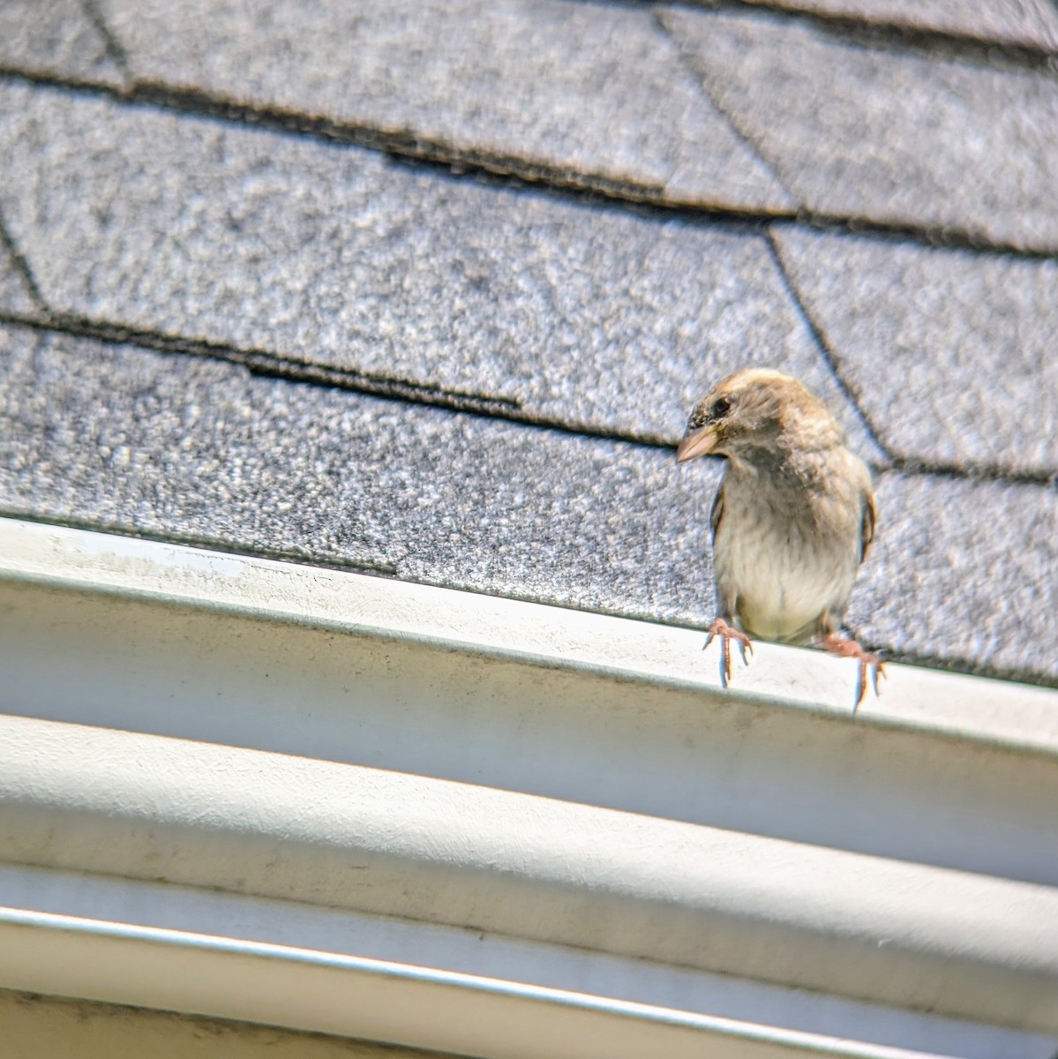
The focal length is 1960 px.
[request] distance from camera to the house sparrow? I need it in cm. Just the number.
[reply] 59.3
